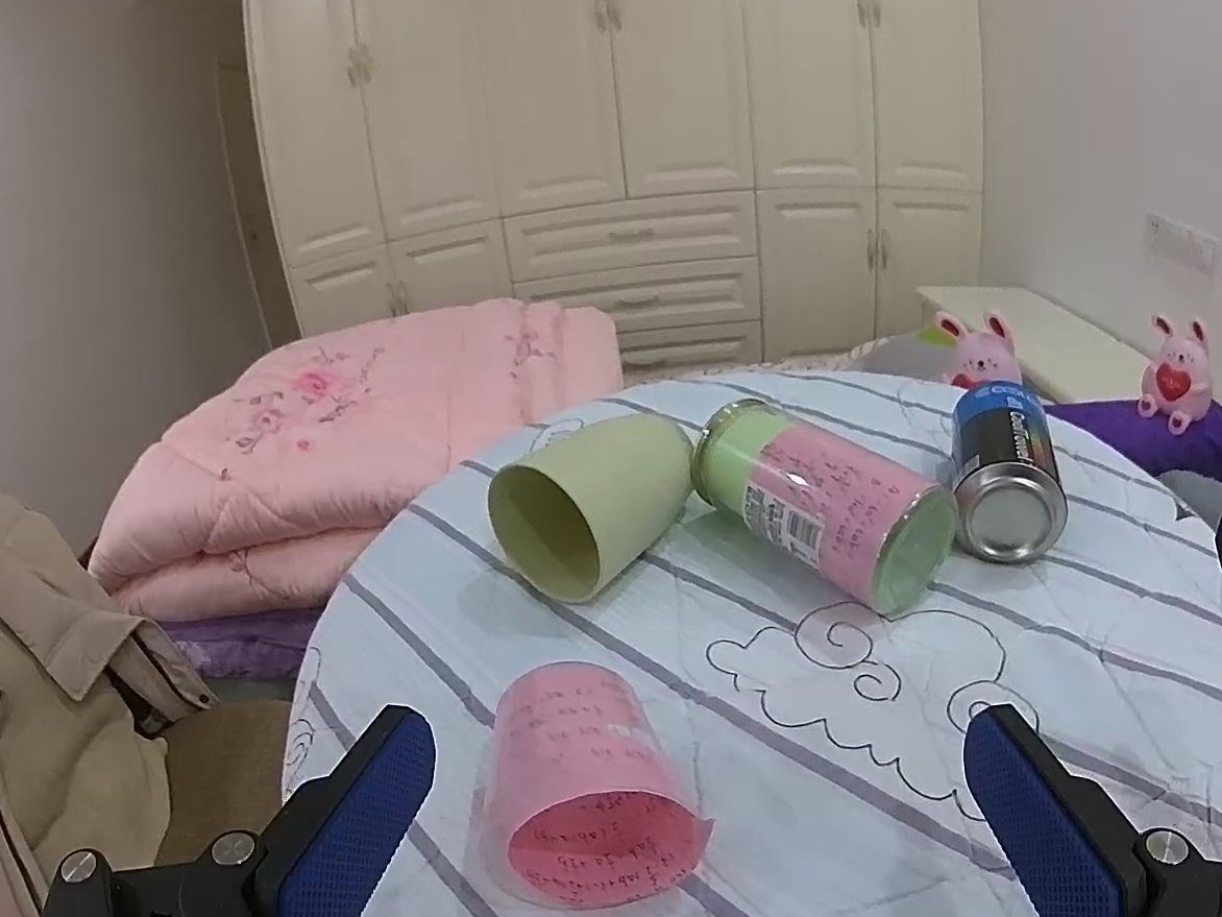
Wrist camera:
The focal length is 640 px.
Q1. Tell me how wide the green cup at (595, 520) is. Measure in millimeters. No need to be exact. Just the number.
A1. 71

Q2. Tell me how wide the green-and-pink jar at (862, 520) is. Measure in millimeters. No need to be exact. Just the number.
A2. 61

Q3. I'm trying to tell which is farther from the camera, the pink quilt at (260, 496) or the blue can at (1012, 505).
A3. pink quilt

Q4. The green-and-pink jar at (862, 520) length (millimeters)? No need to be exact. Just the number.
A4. 143

